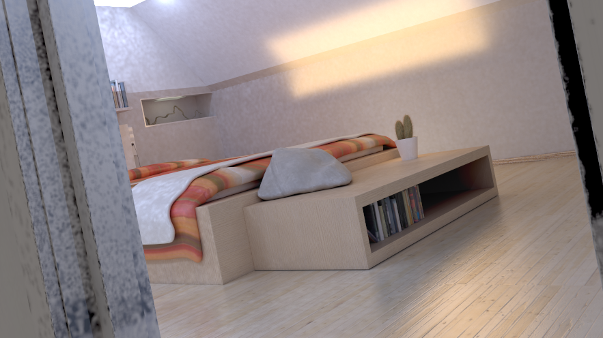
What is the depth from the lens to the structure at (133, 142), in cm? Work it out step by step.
Edges: (130, 126), (135, 155)
Actual size across the line of sight ≈ 29.0 cm
Size in the image = √((135 − 130)² + (155 − 126)²) = 29 px
Focal length ≈ 610 px
Depth = focal length × actual size / size in the image = 610 × 29.0 / 29 = 610.0 cm
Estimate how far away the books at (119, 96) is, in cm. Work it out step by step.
Edges: (116, 79), (122, 108)
Actual size across the line of sight ≈ 28.3 cm
Size in the image = √((122 − 116)² + (108 − 79)²) = 30 px
Depth = focal length × actual size / size in the image = 610 × 28.3 / 30 = 575.4 cm
